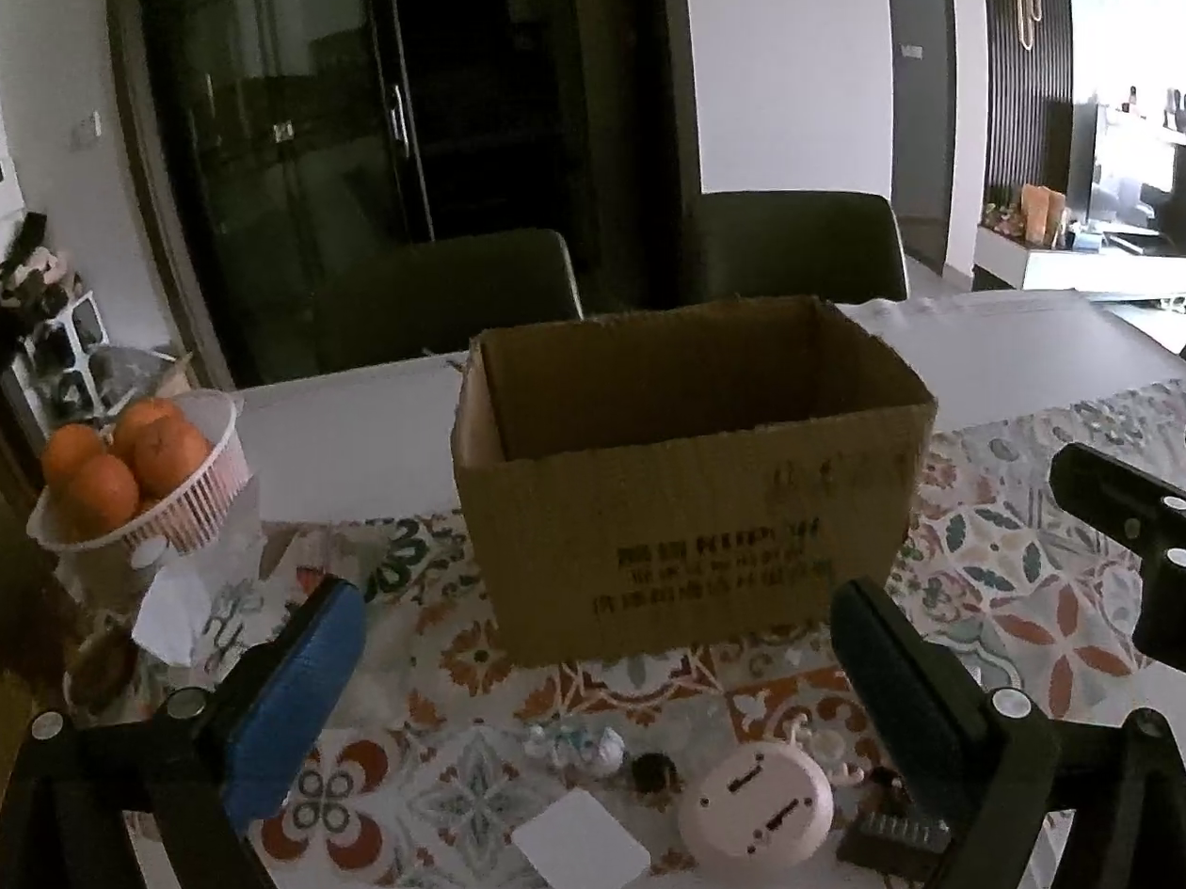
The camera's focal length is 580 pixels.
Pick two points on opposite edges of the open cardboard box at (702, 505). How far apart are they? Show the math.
Physical size ≈ 20.3 cm
Edges: (678, 308), (720, 641)
Size in pixels = √((720 − 678)² + (641 − 308)²) = 336 px
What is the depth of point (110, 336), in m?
1.35
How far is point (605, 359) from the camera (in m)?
0.37
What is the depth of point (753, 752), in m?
0.23
